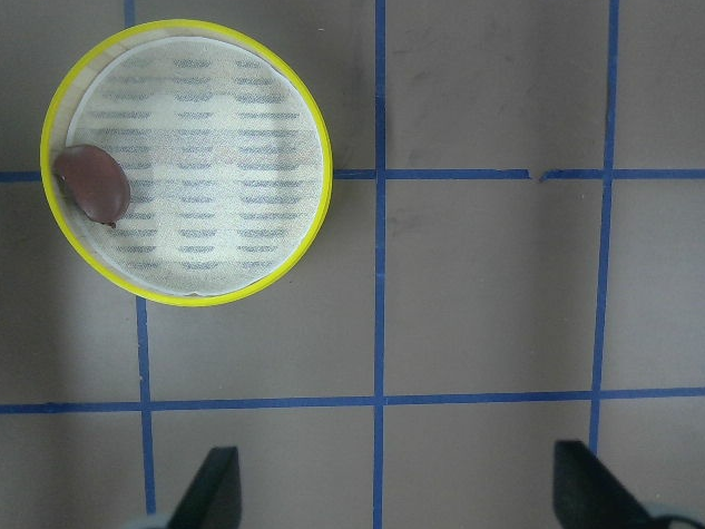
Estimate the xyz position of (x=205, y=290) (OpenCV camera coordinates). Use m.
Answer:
(-0.126, 0.022, 0.444)

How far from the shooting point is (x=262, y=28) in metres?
0.498

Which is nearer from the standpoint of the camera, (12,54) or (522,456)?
(12,54)

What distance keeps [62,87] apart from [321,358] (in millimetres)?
335

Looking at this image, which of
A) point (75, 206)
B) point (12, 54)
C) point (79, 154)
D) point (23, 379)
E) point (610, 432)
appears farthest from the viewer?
point (610, 432)

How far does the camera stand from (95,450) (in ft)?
1.782

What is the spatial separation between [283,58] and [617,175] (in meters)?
0.361

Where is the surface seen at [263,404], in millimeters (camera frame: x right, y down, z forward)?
(-94, 148, 545)

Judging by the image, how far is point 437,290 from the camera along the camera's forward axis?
537 mm

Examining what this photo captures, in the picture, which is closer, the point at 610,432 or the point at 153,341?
the point at 153,341

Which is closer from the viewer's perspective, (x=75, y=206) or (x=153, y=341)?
(x=75, y=206)

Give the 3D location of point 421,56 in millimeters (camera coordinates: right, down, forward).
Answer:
(68, -206, 507)

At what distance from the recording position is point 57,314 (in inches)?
20.61

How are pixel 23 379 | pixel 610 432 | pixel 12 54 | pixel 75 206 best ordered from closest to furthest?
pixel 75 206 < pixel 12 54 < pixel 23 379 < pixel 610 432

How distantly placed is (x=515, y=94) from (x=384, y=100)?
132 millimetres

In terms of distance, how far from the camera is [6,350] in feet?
1.726

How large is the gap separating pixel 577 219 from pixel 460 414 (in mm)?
241

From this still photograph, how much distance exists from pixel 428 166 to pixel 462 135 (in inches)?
1.84

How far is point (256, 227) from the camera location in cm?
43.6

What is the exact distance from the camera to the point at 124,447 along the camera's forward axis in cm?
54.4

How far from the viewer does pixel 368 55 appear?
50.5cm

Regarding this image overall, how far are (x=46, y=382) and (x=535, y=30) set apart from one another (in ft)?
2.005

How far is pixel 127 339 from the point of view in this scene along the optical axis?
1.738 feet
